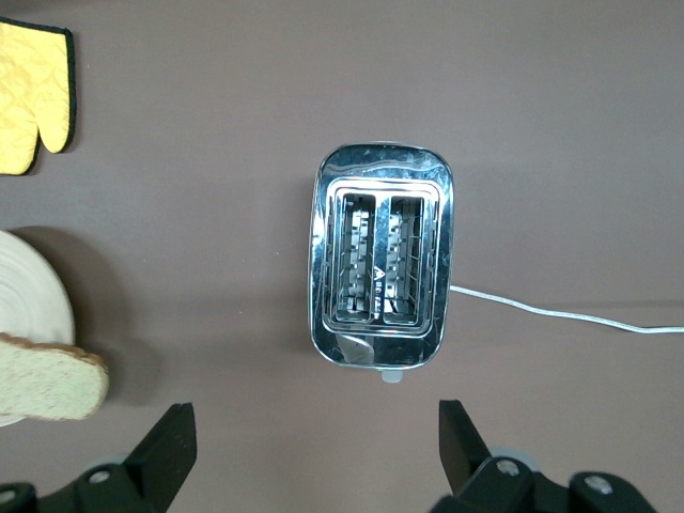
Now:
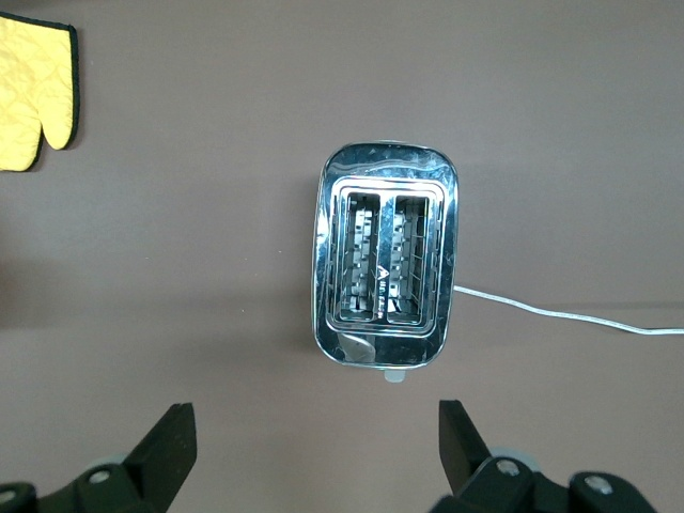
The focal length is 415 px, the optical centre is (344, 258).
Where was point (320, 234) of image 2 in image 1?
[315, 235]
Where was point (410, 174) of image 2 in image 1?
[406, 175]
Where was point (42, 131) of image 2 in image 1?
[39, 135]
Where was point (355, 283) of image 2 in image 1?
[352, 284]
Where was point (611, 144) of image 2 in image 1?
[608, 143]
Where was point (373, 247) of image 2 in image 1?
[370, 248]
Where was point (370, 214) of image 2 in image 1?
[367, 215]
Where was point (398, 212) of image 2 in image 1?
[394, 212]
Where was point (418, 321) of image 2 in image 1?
[414, 321]
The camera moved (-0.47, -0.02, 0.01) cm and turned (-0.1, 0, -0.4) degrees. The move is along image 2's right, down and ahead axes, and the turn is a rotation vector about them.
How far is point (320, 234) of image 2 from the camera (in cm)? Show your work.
In image 1: (315, 235)
Lens distortion: small
With the camera's turn undone = (315, 235) rotated by (0.1, 0, 0.4) degrees = (315, 234)
Disparity in x = 315 − 320 = -5 px, too small to triangulate
Depth by eye ≈ 44.9 cm
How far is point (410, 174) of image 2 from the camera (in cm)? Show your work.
In image 1: (406, 175)
Lens distortion: small
With the camera's turn undone = (406, 175) rotated by (0.1, 0, 0.4) degrees = (407, 175)
Disparity in x = 407 − 410 = -3 px, too small to triangulate
Depth by eye ≈ 43.8 cm
